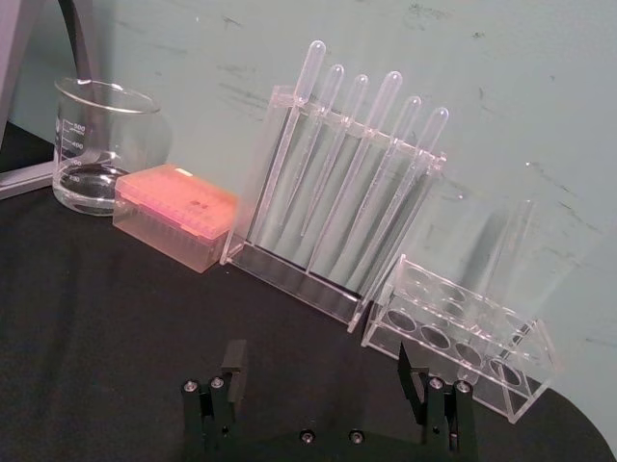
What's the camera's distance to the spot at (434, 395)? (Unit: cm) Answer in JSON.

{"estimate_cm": 13.3}

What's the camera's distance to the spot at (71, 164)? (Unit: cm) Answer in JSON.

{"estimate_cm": 36.2}

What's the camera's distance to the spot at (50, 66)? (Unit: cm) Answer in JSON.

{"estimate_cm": 45.6}

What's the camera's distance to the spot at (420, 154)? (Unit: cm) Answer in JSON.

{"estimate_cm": 34.1}

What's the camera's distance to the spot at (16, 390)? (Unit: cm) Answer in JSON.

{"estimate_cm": 21.9}

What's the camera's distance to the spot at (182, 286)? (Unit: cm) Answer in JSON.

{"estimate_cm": 34.6}

